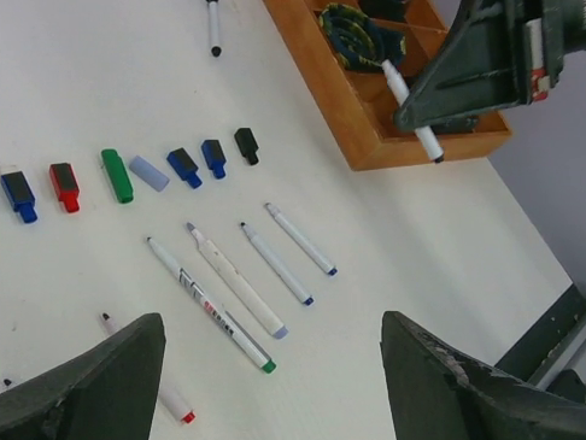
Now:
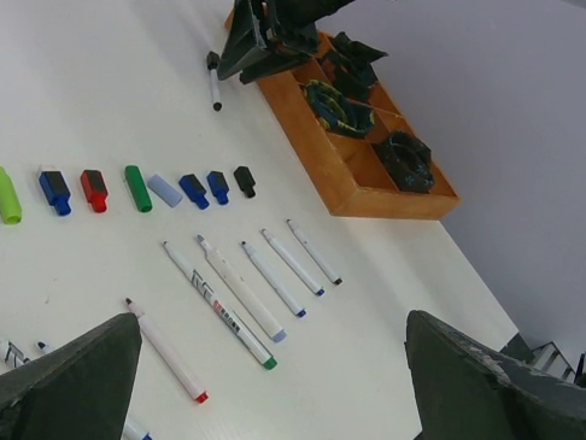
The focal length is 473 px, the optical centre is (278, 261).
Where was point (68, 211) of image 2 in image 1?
[33, 218]
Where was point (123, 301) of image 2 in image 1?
[100, 317]
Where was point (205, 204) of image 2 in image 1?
[197, 182]
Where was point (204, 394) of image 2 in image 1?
[191, 413]
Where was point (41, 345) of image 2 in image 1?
[7, 382]
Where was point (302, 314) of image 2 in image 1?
[309, 301]
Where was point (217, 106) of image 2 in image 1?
[216, 51]
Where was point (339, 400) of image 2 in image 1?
[348, 397]
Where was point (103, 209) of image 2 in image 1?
[75, 208]
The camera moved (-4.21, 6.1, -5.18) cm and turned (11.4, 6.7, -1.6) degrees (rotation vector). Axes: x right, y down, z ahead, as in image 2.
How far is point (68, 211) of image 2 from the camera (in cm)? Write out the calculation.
In image 1: (33, 218)
Lens distortion: small
Corrected for the turn = (33, 218) rotated by (-11.4, -6.7, 1.6) degrees = (-42, 305)
Shift in x = -42 - 68 = -110 px
Pixels from centre = -42 - 278 = -320 px
Depth = (focal length · move right - pixels from centre · move ahead) / shift = (473 · (-4.21) - (-320) · (-5.18)) / (-110) = (-1991.33 - 1657.6) / (-110) = -3648.93 / (-110) = 33.2 cm
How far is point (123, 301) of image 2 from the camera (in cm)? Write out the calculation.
In image 1: (100, 317)
Lens distortion: small
Corrected for the turn = (100, 317) rotated by (-11.4, -6.7, 1.6) degrees = (20, 416)
Shift in y = 416 - 301 = 115 px
Pixels from centre = 416 - 261 = 155 px
Depth = (focal length · move down - pixels from centre · move ahead) / shift = (473 · 6.1 - 155 · (-5.18)) / 115 = (2885.3 - (-802.9)) / 115 = 3688.2 / 115 = 32.1 cm
